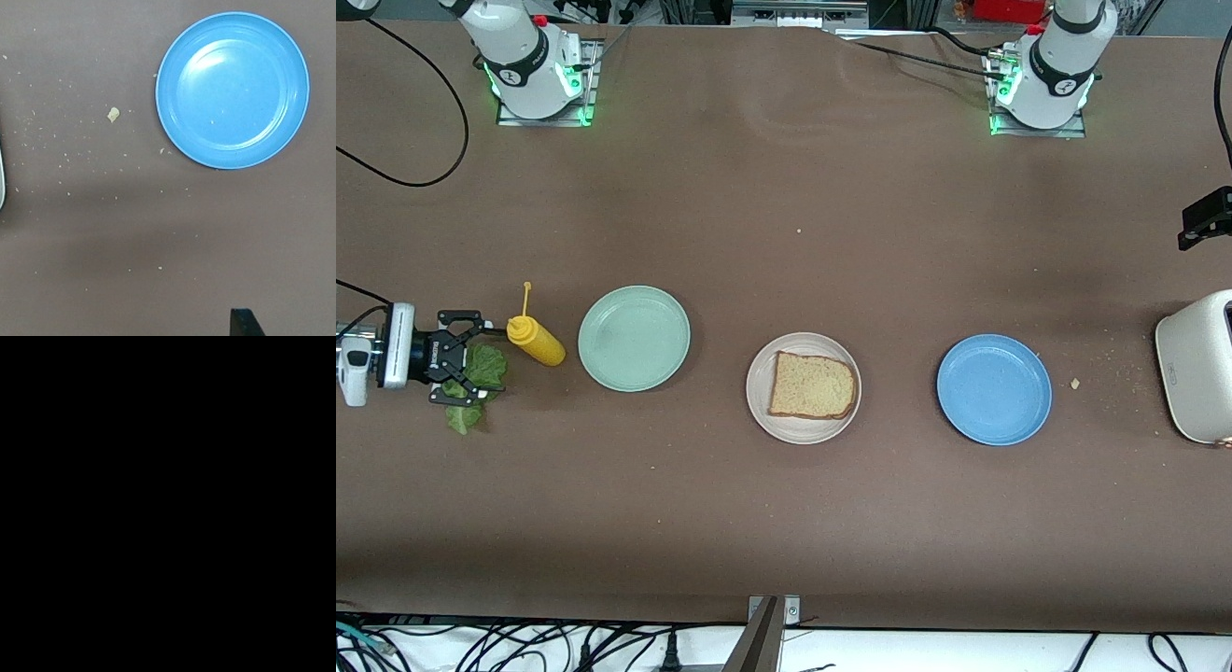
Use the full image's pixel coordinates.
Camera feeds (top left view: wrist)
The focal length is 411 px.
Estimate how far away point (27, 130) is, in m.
0.545
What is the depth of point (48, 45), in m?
0.528
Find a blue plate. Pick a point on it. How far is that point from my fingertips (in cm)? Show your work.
Where the fingertips would meet: at (111, 317), depth ≈ 16.4 cm
Blue plate: at (232, 91), depth ≈ 53.8 cm
Ahead = object depth − fingertip depth = 53.8 − 16.4 = 37.4 cm
Right of the fingertips ≈ 13.7 cm
Down from the fingertips ≈ -15.6 cm
Total distance = √(ahead² + right² + down²) = √(37.4² + 13.7² + (-15.6)²) = 42.8 cm
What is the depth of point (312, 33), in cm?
53.6
